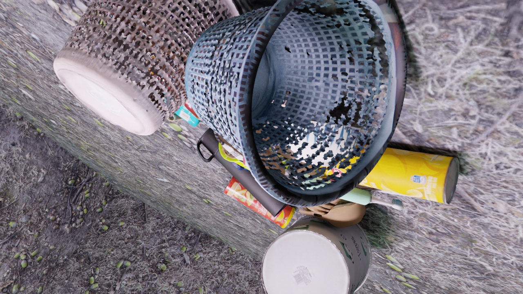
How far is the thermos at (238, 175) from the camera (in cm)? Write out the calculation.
Opposite edges: (200, 137), (277, 215)
Real size across the line of sight ≈ 24.4 cm
Size in pixels = √((277 − 200)² + (215 − 137)²) = 110 px
Focal length ≈ 370 px
Depth = focal length × real size / size in pixels = 370 × 24.4 / 110 = 82.1 cm
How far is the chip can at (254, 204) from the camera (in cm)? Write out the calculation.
Opposite edges: (228, 182), (291, 219)
Real size across the line of sight ≈ 21.8 cm
Size in pixels = √((291 − 228)² + (219 − 182)²) = 73 px
Depth = focal length × real size / size in pixels = 370 × 21.8 / 73 = 110.5 cm
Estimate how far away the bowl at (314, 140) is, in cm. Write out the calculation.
Opposite edges: (296, 159), (350, 128)
Real size across the line of sight ≈ 9.5 cm
Size in pixels = √((350 − 296)² + (159 − 128)²) = 62 px
Depth = focal length × real size / size in pixels = 370 × 9.5 / 62 = 56.7 cm
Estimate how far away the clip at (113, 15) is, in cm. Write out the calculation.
Opposite edges: (101, 19), (128, 19)
Real size across the line of sight ≈ 4.8 cm
Size in pixels = 128 − 101 = 27 px
Depth = focal length × real size / size in pixels = 370 × 4.8 / 27 = 65.8 cm
